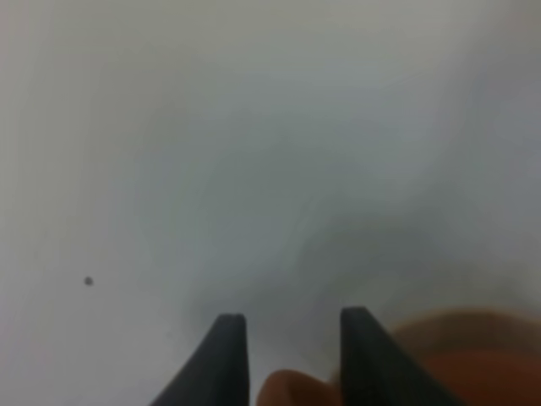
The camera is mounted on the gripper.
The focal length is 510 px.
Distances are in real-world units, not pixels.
What's the length of the vector from point (x=240, y=292) to point (x=465, y=256)? Round it.
0.07 meters
What's the length of the vector from point (x=289, y=364) to point (x=355, y=41)? Round it.
0.11 meters
What's the length of the vector from point (x=394, y=230) to point (x=499, y=70)? Round it.
0.06 meters
distance camera point (x=59, y=354)
Round it.
0.17 meters
What is the depth value of point (x=240, y=292)? Round it.
0.17 meters
